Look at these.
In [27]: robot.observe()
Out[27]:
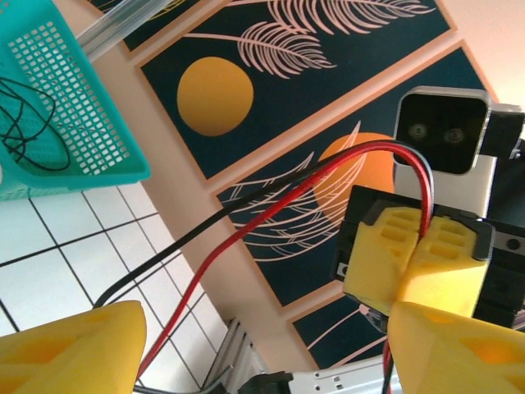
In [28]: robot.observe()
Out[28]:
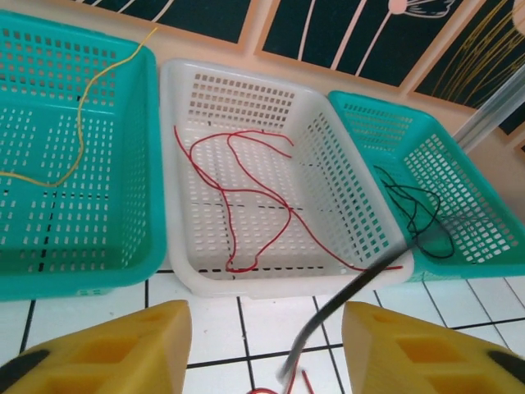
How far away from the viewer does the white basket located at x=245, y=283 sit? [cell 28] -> roughly 26.6 centimetres
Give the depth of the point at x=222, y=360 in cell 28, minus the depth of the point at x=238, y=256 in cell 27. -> -44.9 centimetres
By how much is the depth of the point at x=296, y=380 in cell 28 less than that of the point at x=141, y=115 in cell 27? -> 43.5 centimetres
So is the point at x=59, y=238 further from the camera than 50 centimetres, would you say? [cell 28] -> no
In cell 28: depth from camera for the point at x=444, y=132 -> roughly 61.7 centimetres
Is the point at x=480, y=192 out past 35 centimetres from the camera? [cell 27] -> no
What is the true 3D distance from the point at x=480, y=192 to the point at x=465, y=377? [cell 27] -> roughly 15.5 centimetres
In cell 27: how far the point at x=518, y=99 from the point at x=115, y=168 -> roughly 78.3 centimetres
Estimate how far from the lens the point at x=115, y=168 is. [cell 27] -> roughly 52.2 centimetres
